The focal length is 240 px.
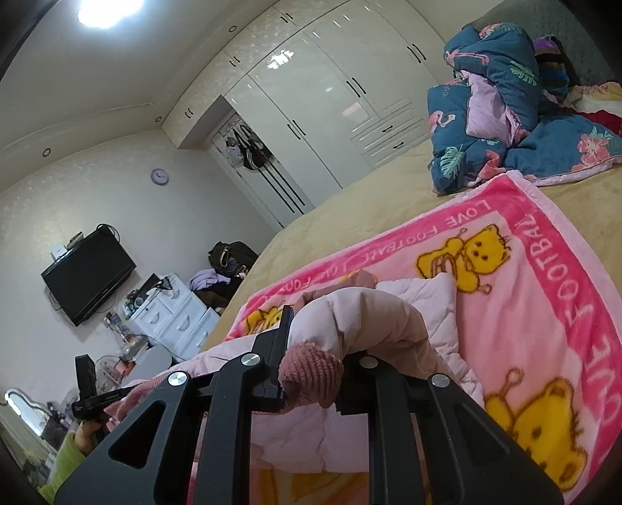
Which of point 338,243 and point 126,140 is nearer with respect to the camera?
point 338,243

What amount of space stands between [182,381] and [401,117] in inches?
104.82

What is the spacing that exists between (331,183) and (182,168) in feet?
6.461

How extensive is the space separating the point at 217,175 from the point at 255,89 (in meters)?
1.470

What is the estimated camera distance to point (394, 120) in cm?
207.9

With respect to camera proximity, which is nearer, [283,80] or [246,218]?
[283,80]

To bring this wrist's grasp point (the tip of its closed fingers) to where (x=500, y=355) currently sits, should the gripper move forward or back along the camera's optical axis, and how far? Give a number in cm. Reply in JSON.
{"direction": "forward", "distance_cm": 8.9}

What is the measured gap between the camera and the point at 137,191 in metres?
2.013

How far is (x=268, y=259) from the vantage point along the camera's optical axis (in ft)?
4.668

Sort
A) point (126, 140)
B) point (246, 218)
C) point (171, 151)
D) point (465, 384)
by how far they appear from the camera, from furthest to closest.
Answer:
point (246, 218) → point (171, 151) → point (126, 140) → point (465, 384)

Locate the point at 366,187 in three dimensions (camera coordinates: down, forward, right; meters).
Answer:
(-0.402, 1.335, 0.337)

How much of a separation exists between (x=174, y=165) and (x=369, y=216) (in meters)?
2.763

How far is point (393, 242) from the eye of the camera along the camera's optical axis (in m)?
0.638

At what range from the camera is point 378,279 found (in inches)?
21.95

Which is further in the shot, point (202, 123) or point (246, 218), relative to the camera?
point (246, 218)

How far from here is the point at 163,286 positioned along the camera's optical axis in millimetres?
1565

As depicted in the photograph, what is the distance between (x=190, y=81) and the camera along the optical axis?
2.143 metres

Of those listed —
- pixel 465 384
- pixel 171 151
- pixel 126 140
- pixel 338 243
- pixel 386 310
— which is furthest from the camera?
pixel 171 151

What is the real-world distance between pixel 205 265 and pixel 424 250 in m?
2.366

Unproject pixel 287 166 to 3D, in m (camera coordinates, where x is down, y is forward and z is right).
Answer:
(-1.027, 2.602, -0.250)

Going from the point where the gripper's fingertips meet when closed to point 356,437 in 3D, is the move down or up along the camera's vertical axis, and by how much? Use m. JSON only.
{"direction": "down", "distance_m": 0.120}

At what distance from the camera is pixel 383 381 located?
0.066 m

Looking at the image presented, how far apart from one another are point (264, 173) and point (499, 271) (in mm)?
3403

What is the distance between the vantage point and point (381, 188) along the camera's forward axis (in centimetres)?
116.0

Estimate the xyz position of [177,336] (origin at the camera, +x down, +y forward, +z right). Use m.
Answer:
(0.598, 1.487, -0.970)

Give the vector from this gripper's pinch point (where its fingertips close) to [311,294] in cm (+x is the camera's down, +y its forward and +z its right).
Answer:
(6.9, 51.5, 0.4)

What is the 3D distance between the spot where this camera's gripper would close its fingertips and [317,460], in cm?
16.1
